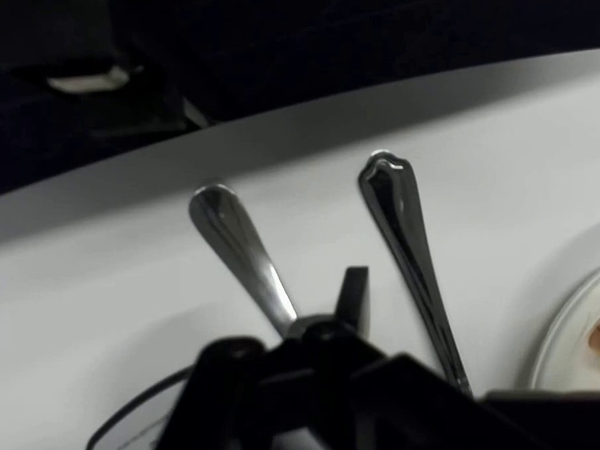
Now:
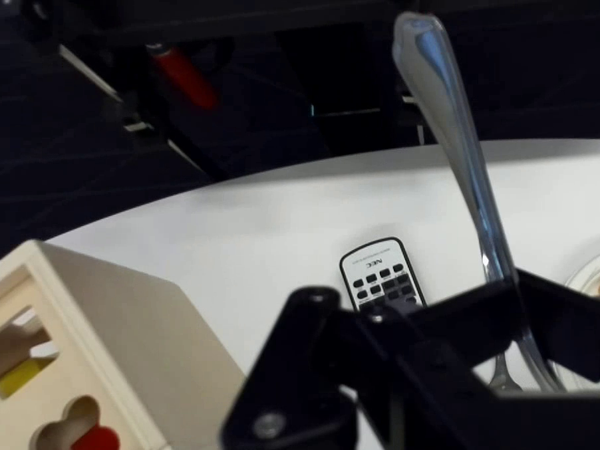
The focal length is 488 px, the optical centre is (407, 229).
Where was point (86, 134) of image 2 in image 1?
out of view
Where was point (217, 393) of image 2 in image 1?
out of view
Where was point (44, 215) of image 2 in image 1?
out of view
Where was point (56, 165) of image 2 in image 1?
out of view
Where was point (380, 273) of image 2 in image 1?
out of view
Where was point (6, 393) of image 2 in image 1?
out of view
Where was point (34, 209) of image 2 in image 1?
out of view
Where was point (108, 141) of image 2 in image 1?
out of view
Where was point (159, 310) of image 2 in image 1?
out of view
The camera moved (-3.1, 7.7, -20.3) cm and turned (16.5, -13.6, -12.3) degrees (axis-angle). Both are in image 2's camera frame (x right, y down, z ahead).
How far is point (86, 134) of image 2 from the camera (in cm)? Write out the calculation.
Same point in image 1: out of view, so can't triangulate
Estimated depth ≈ 130.9 cm
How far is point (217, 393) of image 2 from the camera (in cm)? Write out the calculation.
Same point in image 1: out of view, so can't triangulate
Estimated depth ≈ 29.7 cm
